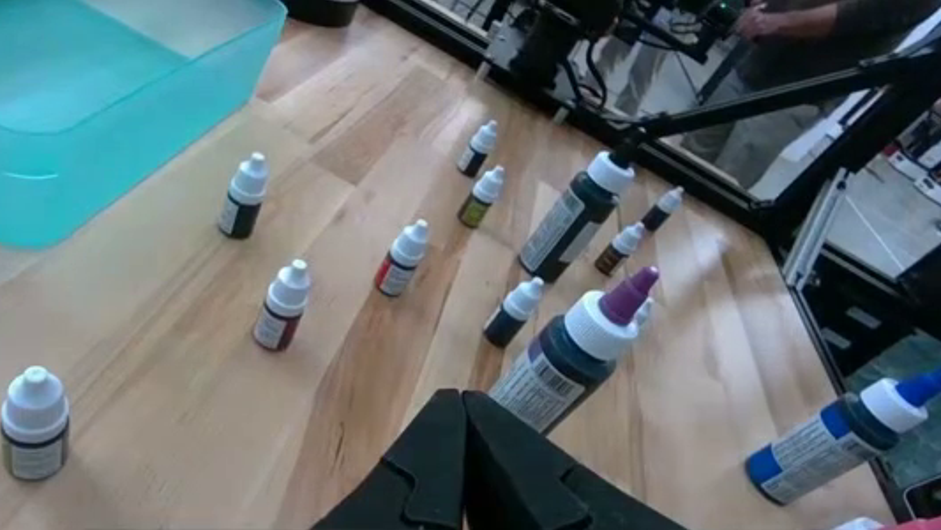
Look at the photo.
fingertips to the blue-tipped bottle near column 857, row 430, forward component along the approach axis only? 18 cm
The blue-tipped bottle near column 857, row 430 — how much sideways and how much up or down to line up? 23 cm to the right; 11 cm down
